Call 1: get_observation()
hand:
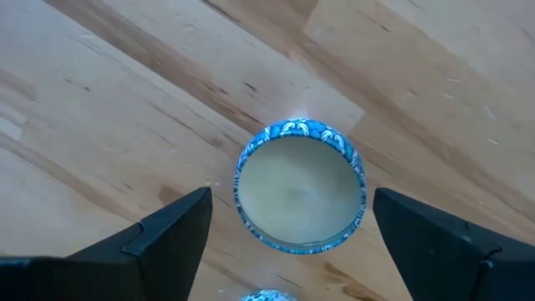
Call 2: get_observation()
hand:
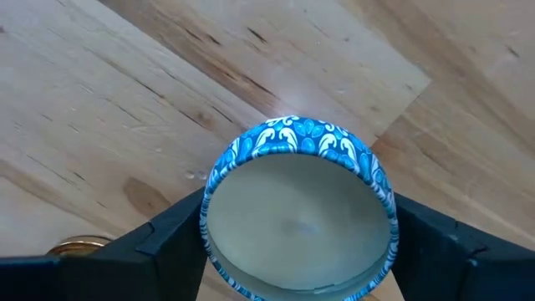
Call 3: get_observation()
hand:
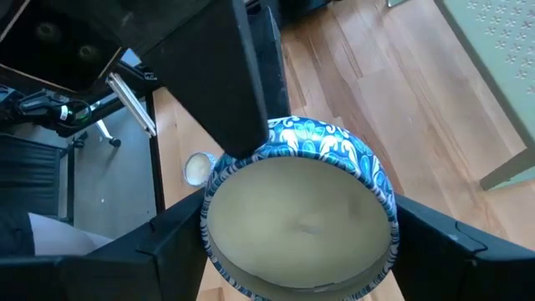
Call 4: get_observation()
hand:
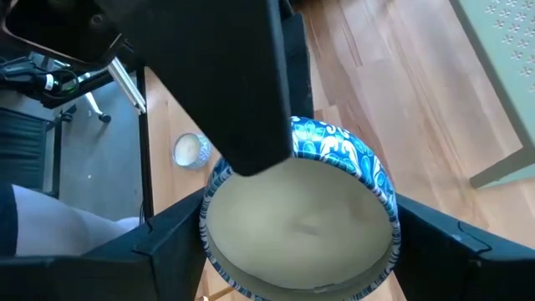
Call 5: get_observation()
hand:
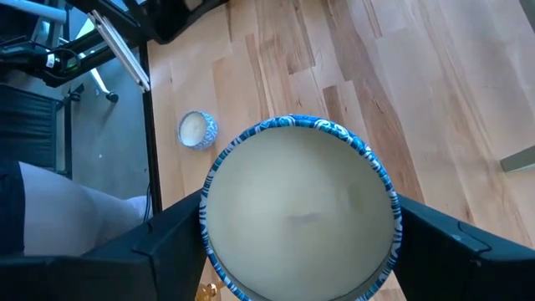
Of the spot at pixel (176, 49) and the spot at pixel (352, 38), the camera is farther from the spot at pixel (176, 49).
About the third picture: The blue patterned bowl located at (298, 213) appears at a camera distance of 94 mm.
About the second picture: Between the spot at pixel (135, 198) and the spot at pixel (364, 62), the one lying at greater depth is the spot at pixel (135, 198).
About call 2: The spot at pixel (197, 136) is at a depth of 109 mm.
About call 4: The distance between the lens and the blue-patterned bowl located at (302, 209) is 102 mm.
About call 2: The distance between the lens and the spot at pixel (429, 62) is 90 mm.
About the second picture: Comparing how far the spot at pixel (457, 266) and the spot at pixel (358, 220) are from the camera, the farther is the spot at pixel (358, 220).
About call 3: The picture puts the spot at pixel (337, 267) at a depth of 97 mm.
